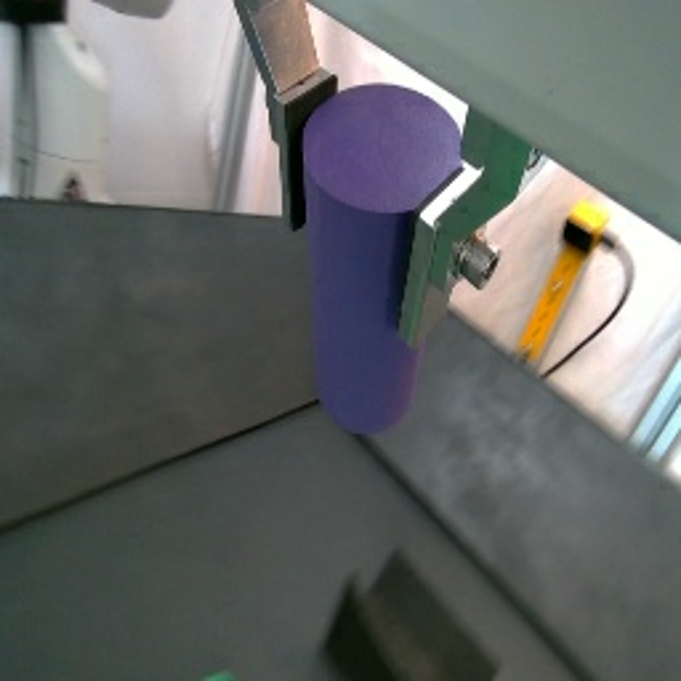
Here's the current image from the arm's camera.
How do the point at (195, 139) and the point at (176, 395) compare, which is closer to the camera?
the point at (176, 395)
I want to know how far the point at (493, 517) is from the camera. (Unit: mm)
~513 millimeters
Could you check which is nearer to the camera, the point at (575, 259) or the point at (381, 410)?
the point at (381, 410)
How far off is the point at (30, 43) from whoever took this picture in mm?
~465 millimeters
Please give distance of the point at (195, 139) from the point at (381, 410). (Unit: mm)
~984 millimeters
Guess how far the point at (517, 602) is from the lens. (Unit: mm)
~476 millimeters
